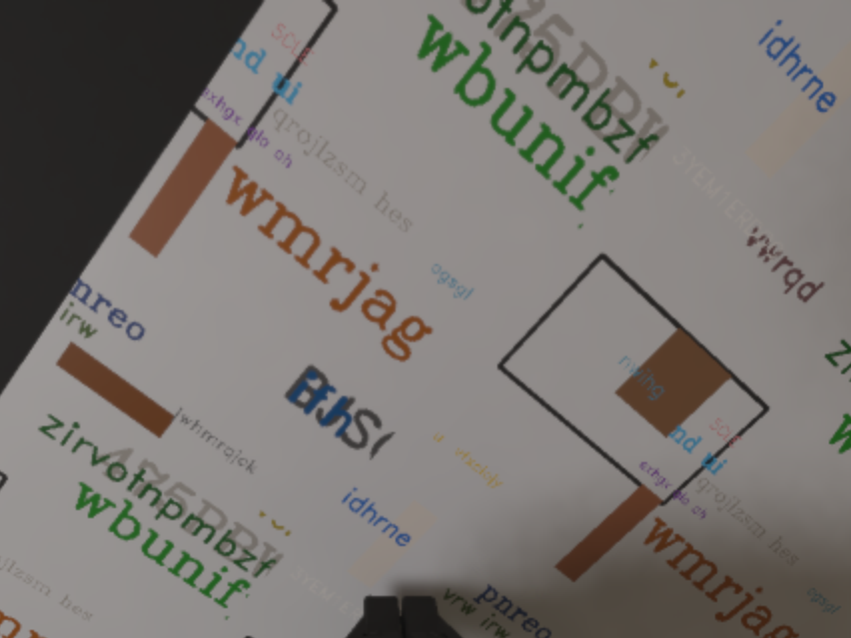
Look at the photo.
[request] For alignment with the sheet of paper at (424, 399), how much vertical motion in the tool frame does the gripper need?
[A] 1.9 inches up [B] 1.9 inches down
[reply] A
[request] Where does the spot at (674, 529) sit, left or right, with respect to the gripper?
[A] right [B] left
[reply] A
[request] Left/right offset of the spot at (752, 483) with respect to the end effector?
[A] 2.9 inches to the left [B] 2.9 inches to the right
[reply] B
